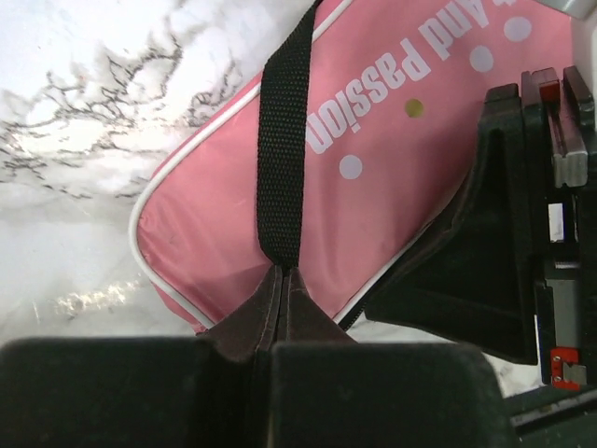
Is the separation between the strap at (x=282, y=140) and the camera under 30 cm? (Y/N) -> Y
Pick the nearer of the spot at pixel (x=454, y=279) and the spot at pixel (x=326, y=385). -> spot at pixel (x=326, y=385)
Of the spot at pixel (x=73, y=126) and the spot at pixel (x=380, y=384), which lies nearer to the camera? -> spot at pixel (x=380, y=384)
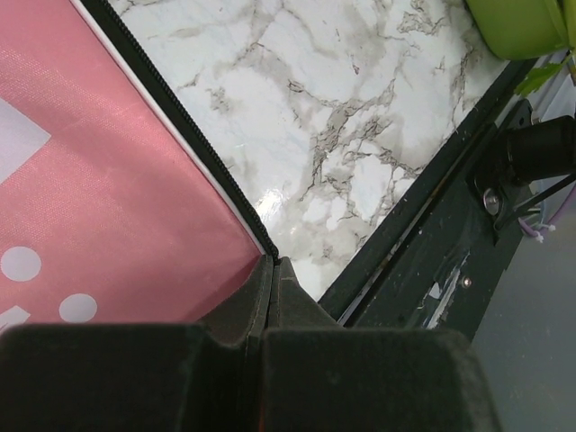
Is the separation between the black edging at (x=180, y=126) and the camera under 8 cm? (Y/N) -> N
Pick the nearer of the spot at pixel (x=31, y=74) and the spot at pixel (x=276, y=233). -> spot at pixel (x=31, y=74)
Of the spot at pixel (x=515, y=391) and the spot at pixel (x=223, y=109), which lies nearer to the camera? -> spot at pixel (x=223, y=109)
